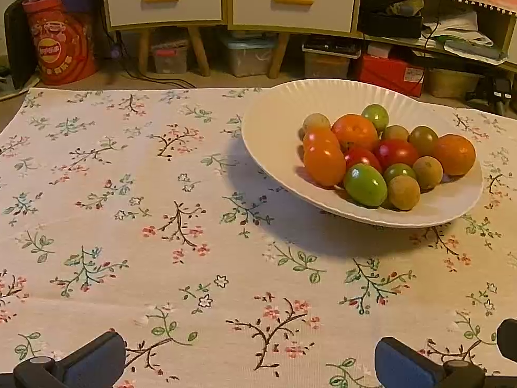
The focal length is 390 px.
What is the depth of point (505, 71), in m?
1.046
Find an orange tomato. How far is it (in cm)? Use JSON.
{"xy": [455, 153], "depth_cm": 28.2}
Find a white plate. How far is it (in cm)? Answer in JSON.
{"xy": [272, 122], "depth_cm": 33.1}
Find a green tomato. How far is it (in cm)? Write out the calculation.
Location: (365, 183)
Edge pixels: (349, 169), (383, 202)
Size in pixels = sqrt((383 - 349)**2 + (202 - 169)**2) = 47 px
True size ~ 3.4 cm
Depth = focal length * true size / size in pixels = 390 * 3.4 / 47 = 28.2 cm
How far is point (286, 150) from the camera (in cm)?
32.0
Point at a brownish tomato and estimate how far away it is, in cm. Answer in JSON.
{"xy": [356, 155], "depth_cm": 29.5}
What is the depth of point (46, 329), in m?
0.231
